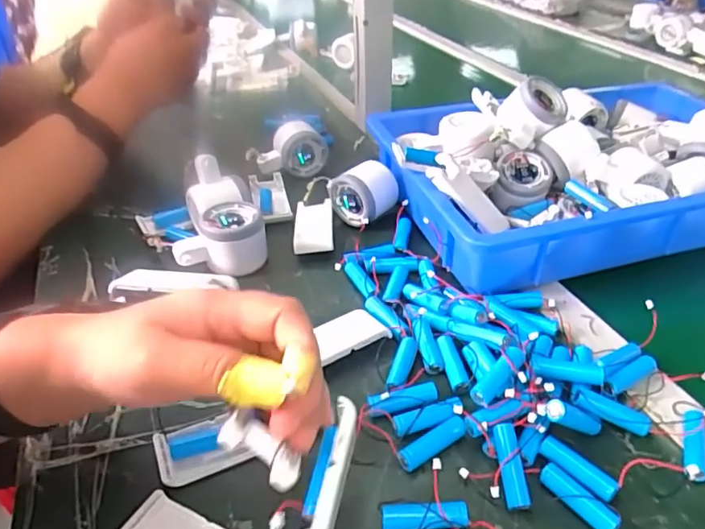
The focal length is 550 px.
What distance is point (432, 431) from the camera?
0.370 metres

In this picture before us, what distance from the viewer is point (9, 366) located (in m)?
0.293

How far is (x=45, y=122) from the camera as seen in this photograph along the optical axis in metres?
0.569

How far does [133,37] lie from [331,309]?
17.92 inches

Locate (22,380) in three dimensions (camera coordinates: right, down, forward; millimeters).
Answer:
(-170, 60, 294)

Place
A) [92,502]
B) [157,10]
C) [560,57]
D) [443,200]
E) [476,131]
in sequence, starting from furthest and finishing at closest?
1. [560,57]
2. [157,10]
3. [476,131]
4. [443,200]
5. [92,502]

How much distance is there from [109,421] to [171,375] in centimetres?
19.1

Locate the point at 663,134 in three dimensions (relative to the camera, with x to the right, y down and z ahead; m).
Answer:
(0.343, -0.142, 0.585)

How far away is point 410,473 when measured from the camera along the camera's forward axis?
354 mm

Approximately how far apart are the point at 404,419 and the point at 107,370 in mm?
201

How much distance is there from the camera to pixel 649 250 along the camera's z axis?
1.644 feet

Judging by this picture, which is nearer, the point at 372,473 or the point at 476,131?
the point at 372,473

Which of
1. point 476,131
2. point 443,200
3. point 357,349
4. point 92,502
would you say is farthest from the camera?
point 476,131

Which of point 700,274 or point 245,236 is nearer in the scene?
point 245,236

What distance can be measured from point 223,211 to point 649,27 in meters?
1.111

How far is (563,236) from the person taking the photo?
44.6 centimetres

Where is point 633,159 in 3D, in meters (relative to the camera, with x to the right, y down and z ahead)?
(0.290, -0.108, 0.550)

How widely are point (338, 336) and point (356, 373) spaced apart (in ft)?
0.109

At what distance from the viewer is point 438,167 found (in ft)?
1.650

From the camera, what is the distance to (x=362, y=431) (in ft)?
1.249

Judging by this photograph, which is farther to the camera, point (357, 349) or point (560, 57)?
point (560, 57)

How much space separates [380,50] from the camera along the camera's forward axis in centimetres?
111.8

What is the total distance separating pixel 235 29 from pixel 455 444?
105.6 centimetres
